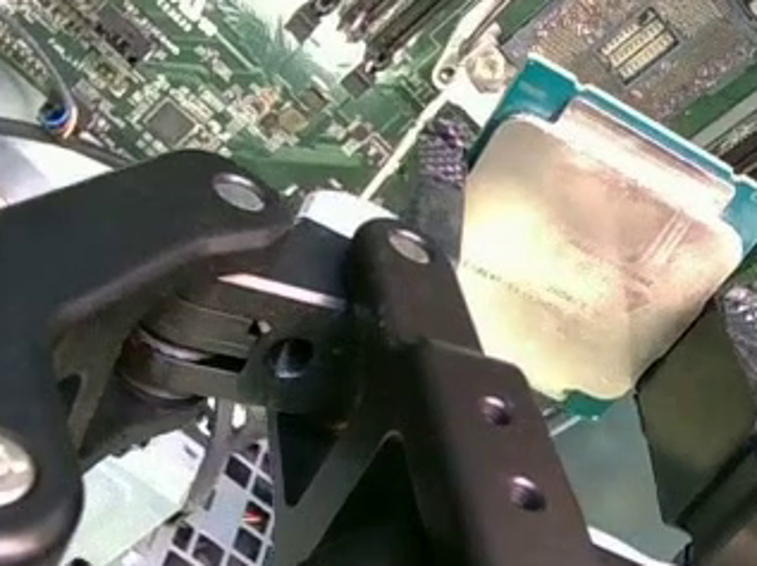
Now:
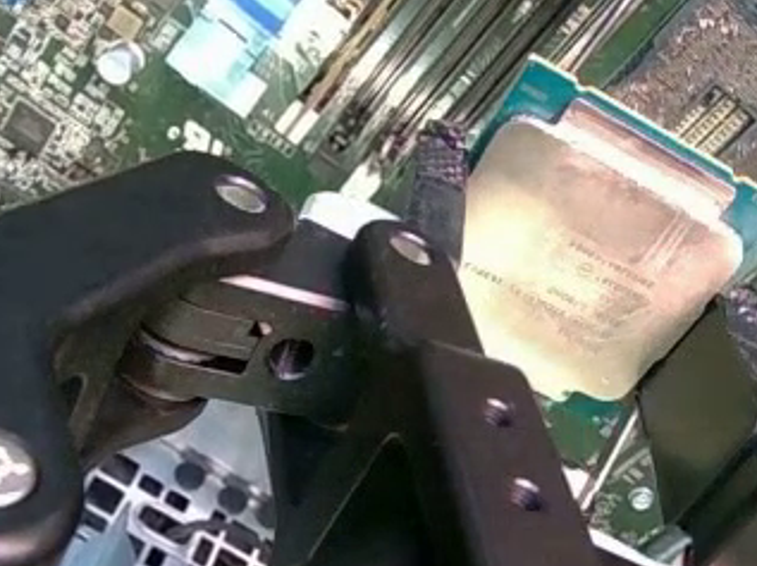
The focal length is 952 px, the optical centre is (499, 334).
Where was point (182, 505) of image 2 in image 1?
hidden
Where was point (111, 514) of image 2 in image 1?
hidden
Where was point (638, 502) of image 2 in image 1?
hidden
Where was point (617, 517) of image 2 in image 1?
hidden
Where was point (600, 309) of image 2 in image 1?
moved
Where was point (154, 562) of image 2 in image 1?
hidden
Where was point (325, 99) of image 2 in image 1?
out of view
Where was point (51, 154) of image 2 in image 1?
out of view
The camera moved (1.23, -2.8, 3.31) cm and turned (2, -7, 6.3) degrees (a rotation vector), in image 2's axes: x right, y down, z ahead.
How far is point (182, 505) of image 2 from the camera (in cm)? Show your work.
Match in image 1: hidden, so can't triangulate
Estimated depth ≈ 31.5 cm
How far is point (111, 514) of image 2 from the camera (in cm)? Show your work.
Match in image 1: hidden, so can't triangulate
Estimated depth ≈ 29.7 cm
